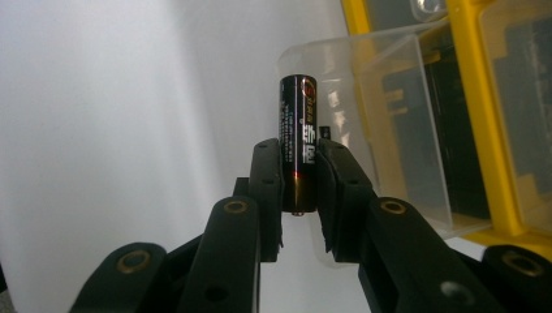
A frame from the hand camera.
### What's the distance between the yellow organizer at pixel [483, 131] and the black battery at pixel [297, 138], in m?
About 0.111 meters.

### Which sits in front relative to the camera, the yellow organizer at pixel [483, 131] or the black battery at pixel [297, 138]?
The black battery.

### Camera-to-pixel [328, 95] range, in m?
About 0.251 meters.

### Please report the distance between the lens and pixel [177, 200]. (Unit: m)
About 0.231 meters.

